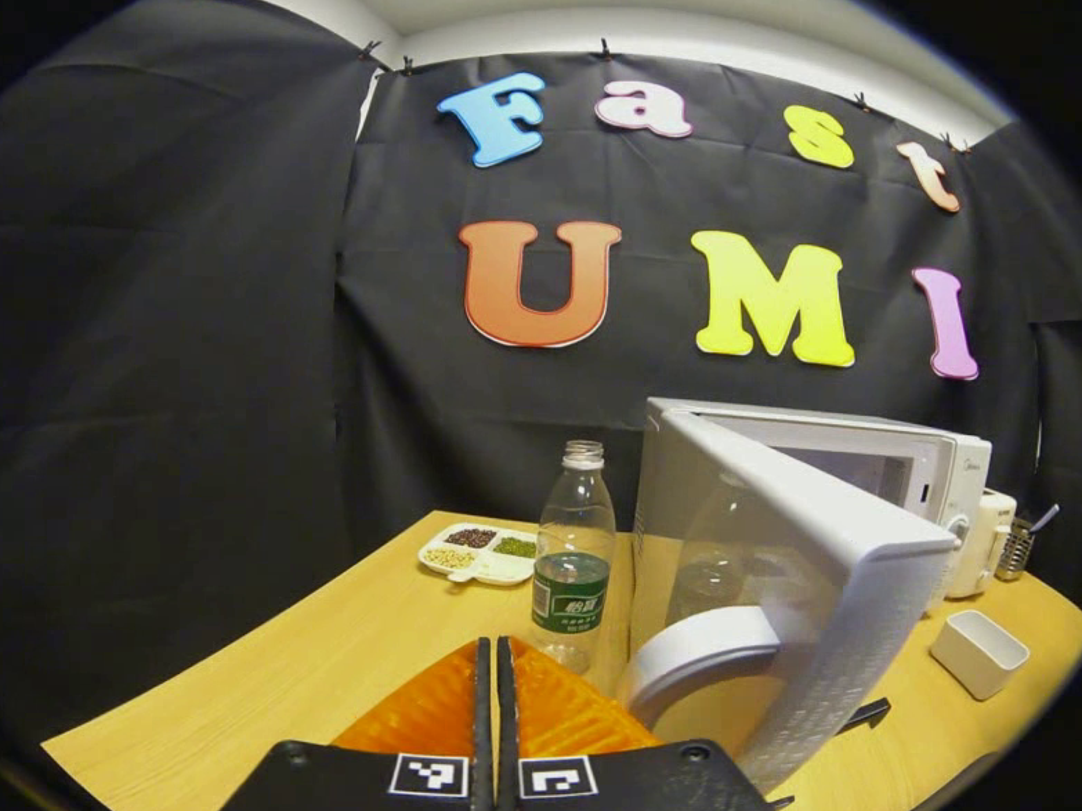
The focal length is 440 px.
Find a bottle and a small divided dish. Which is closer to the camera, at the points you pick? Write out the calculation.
Bottle: at (575, 536), depth ≈ 30.9 cm
Small divided dish: at (459, 554), depth ≈ 55.5 cm
Comparison: 30.9 < 55.5
Answer: bottle
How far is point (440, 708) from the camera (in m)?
0.09
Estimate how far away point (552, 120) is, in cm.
72.3
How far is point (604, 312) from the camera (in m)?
0.75
